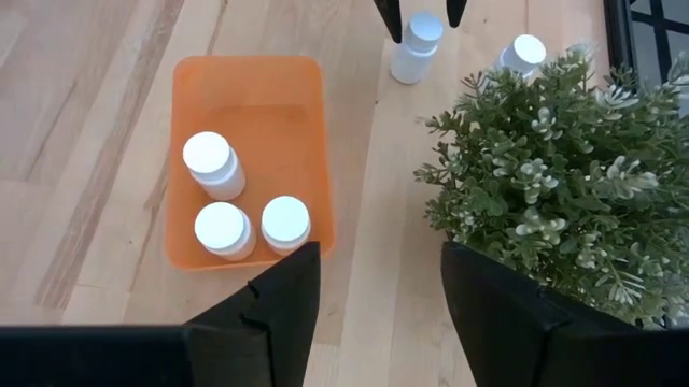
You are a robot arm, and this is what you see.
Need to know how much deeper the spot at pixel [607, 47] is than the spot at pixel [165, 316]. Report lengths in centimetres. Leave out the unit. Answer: 16.4
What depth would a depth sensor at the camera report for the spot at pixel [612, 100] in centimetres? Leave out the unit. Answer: 17.1
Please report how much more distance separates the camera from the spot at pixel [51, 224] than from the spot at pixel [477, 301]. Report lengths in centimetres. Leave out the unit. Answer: 22.7
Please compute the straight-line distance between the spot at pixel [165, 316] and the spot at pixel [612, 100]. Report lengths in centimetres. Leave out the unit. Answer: 35.0
